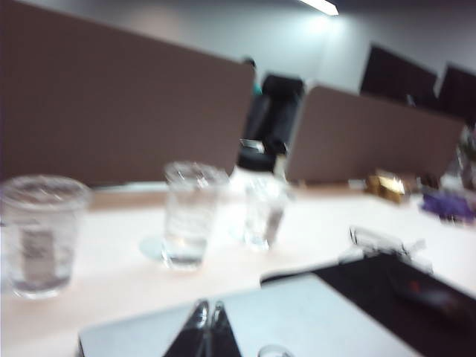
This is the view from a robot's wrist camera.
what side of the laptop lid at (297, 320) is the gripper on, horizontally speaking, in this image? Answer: left
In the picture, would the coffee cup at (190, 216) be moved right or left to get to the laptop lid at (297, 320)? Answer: right
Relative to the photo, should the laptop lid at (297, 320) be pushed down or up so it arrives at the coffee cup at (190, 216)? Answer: up
